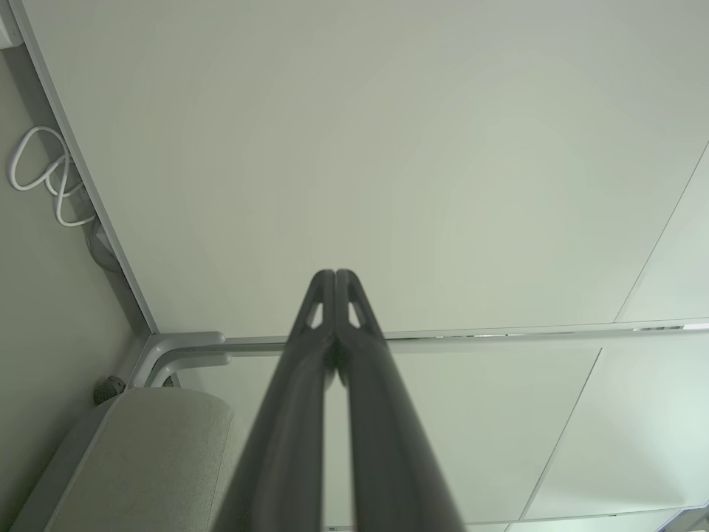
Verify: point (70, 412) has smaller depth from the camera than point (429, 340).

yes

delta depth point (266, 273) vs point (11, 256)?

My estimate is 22.7 cm.

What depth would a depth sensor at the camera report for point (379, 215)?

Close to 72.1 cm.

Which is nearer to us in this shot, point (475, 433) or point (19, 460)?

The closer one is point (19, 460).

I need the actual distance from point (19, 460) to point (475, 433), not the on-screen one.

Roughly 110.8 cm.

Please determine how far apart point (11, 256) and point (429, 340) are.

Roughly 85.8 cm.

